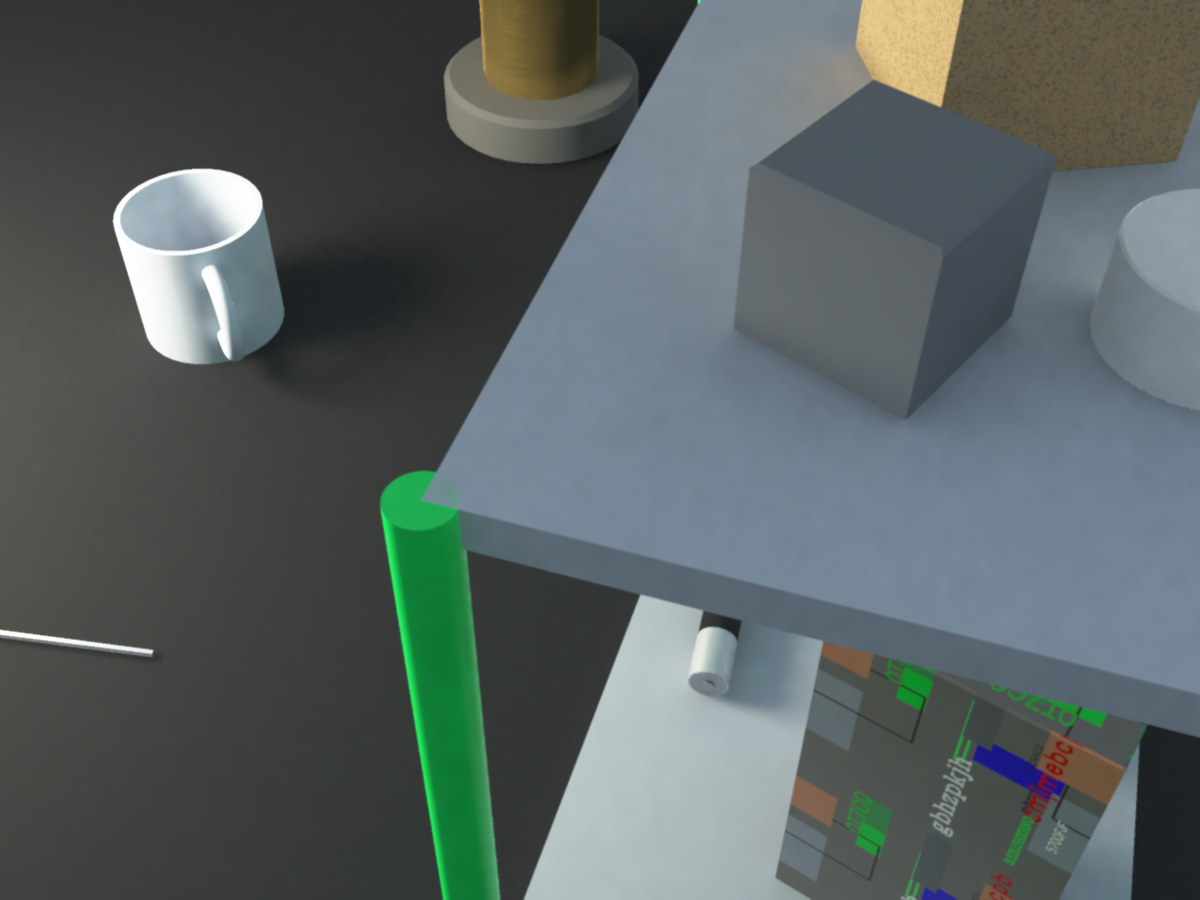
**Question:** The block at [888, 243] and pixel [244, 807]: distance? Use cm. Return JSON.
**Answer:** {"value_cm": 40.8}

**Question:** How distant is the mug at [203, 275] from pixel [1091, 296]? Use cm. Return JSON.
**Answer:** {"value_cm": 50.8}

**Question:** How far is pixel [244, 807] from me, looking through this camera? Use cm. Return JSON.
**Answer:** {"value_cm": 59.1}

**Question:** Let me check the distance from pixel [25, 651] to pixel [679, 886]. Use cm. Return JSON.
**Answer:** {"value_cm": 32.7}

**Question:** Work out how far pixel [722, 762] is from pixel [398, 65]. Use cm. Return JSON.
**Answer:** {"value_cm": 63.2}

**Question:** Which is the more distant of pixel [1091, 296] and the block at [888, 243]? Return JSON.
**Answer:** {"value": "pixel [1091, 296]"}

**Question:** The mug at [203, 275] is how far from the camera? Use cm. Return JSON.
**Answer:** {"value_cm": 74.2}

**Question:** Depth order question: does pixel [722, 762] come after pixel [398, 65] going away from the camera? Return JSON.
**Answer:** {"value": false}

